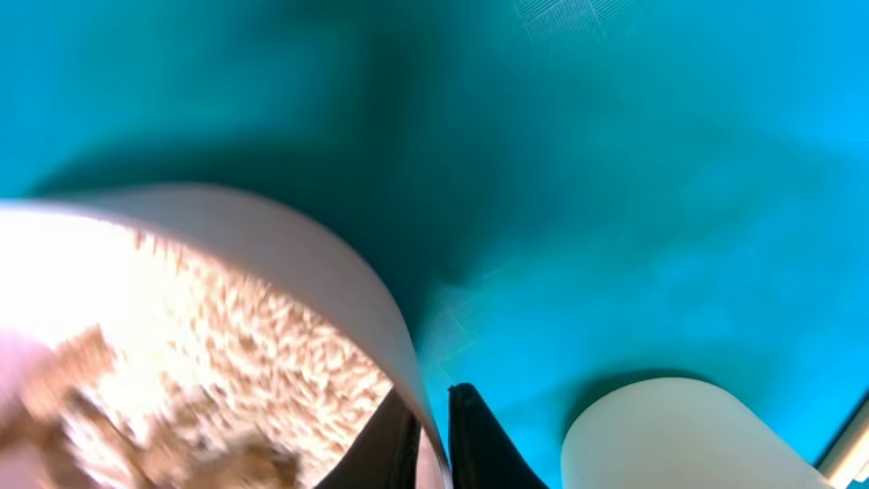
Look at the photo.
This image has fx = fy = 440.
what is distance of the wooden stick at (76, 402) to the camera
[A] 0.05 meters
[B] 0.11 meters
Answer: B
